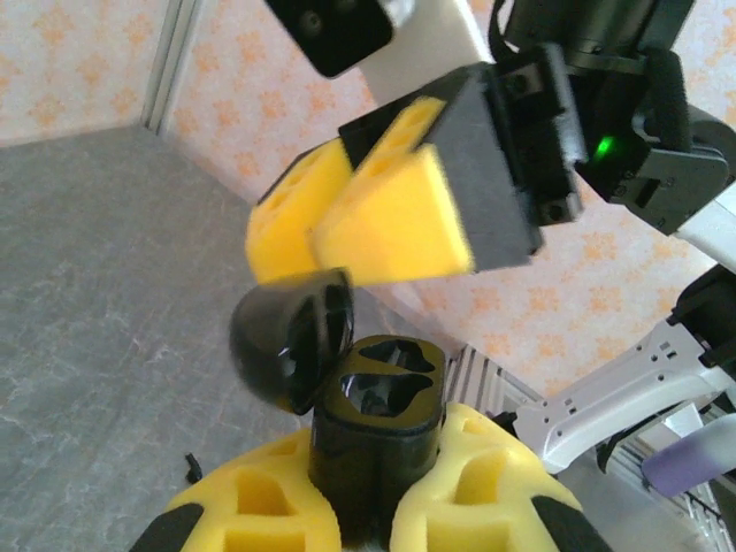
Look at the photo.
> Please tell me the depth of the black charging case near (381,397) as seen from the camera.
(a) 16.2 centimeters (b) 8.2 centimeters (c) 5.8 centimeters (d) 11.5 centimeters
b
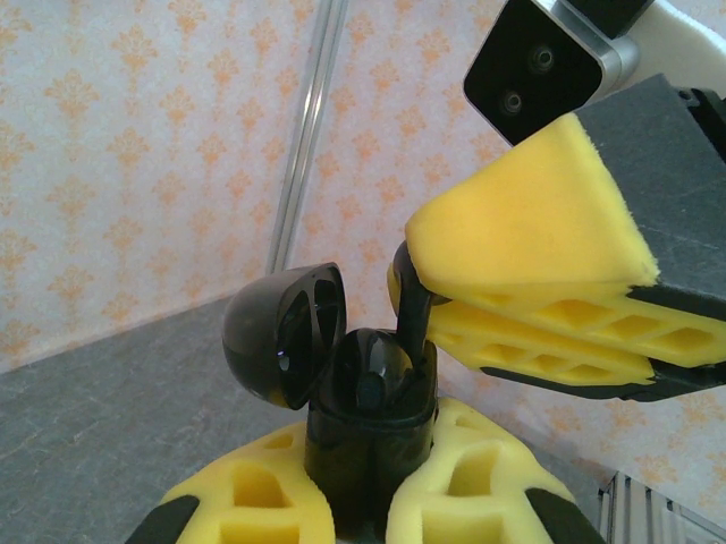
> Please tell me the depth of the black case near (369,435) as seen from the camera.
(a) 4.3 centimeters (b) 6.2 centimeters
b
